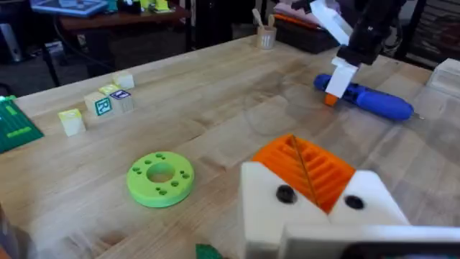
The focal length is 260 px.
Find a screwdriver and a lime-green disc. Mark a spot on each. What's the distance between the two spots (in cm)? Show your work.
Screwdriver: at (374, 101), depth ≈ 54.9 cm
Lime-green disc: at (160, 177), depth ≈ 37.5 cm
Offset in the image plane ≈ 42.5 cm
Depth offset = 54.9 - 37.5 = 17.4 cm
Straight-line distance = √(offset in the image plane² + depth offset²) = √(42.5² + 17.4²) = 45.9 cm
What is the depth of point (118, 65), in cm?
264.7
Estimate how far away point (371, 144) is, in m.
0.483
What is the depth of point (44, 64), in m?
2.547
